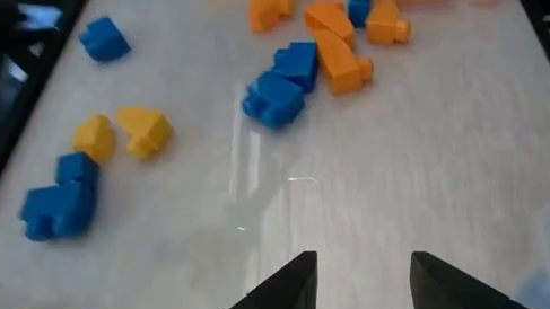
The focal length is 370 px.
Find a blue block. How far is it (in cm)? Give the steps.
Pixel: (104, 41)
Edges: (91, 23), (114, 59)
Size in pixels = sqrt((114 - 91)^2 + (59 - 23)^2) = 43 px
Physical size ≈ 6.6 cm
Depth = focal length * physical size / size in pixels = 370 * 6.6 / 43 = 56.8 cm
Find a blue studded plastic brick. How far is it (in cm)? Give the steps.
Pixel: (297, 58)
Edges: (275, 61), (317, 69)
Size in pixels = sqrt((317 - 275)^2 + (69 - 61)^2) = 43 px
Physical size ≈ 5.6 cm
Depth = focal length * physical size / size in pixels = 370 * 5.6 / 43 = 48.2 cm
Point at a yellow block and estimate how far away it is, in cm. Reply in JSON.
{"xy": [94, 139], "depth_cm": 44.4}
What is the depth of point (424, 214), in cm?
38.1
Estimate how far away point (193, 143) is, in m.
0.463
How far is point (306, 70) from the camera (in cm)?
45.9
